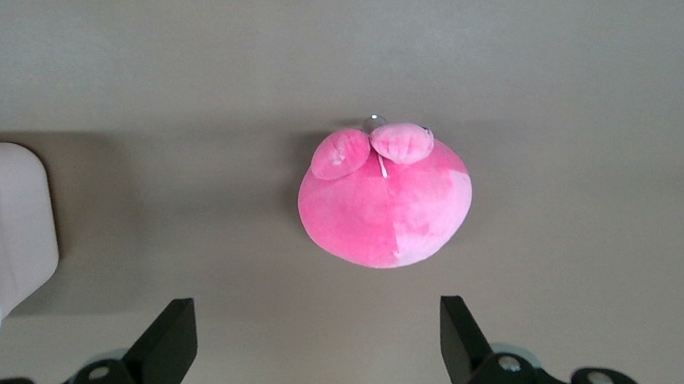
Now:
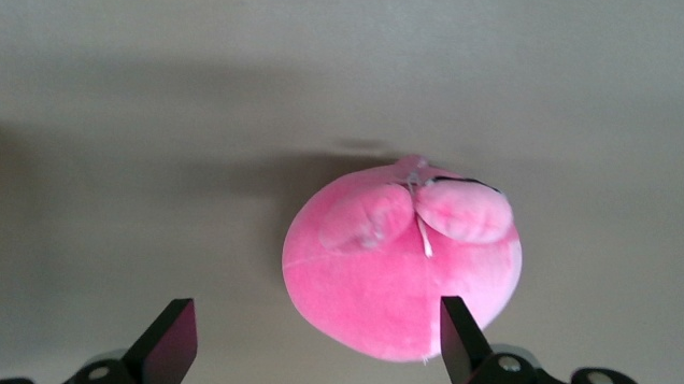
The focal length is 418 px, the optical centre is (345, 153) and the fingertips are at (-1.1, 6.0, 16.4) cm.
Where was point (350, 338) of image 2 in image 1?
[344, 247]
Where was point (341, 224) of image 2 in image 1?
[320, 155]
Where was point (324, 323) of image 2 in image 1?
[326, 239]
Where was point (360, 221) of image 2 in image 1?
[330, 150]
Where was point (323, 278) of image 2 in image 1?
[320, 203]
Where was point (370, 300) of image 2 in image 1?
[351, 212]
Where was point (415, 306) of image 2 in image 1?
[380, 212]
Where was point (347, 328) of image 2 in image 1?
[341, 239]
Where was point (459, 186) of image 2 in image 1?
[395, 124]
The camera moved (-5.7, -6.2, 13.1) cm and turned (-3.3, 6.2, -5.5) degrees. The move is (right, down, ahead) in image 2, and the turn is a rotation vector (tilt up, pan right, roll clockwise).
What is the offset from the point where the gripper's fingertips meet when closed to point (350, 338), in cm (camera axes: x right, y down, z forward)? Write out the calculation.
Same point in image 1: (344, 247)
Lens distortion: small
Without the rotation = (344, 247) rotated by (3.3, -6.2, 5.5) degrees = (291, 220)
Shift in y = 220 − 338 = -118 px
Pixels from centre = 220 − 153 = 67 px
Depth = (focal length × move down − pixels from centre × move ahead) ÷ shift = (418 × (-6.2) − 67 × 13.1) ÷ (-118) = (-2591.6 − 877.7) ÷ (-118) = -3469.3 ÷ (-118) = 29.4 cm
Right of the camera = (x − centre x) × depth ÷ focal length = (350 − 345) × 29.4 ÷ 418 = 0.4 cm
Down from the camera = (y − centre y) × depth ÷ focal length = (338 − 153) × 29.4 ÷ 418 = 13.0 cm
Offset = (right, down, depth) − fingertips = (0.4, 13.0, 29.4) − (-1.1, 6.0, 16.4) = (1.5, 7.0, 13.0) cm
Between the fingers? no
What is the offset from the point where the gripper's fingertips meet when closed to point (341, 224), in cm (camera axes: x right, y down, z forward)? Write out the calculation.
Same point in image 1: (320, 155)
Lens distortion: small
Without the rotation = (320, 155) rotated by (3.3, -6.2, 5.5) degrees = (275, 126)
Shift in y = 126 − 224 = -98 px
Pixels from centre = 126 − 153 = -27 px
Depth = (focal length × move down − pixels from centre × move ahead) ÷ shift = (418 × (-6.2) − (-27) × 13.1) ÷ (-98) = (-2591.6 − (-353.7)) ÷ (-98) = -2237.9 ÷ (-98) = 22.8 cm
Right of the camera = (x − centre x) × depth ÷ focal length = (341 − 345) × 22.8 ÷ 418 = -0.2 cm
Down from the camera = (y − centre y) × depth ÷ focal length = (224 − 153) × 22.8 ÷ 418 = 3.9 cm
Offset = (right, down, depth) − fingertips = (-0.2, 3.9, 22.8) − (-1.1, 6.0, 16.4) = (0.9, -2.1, 6.4) cm
Between the fingers? no
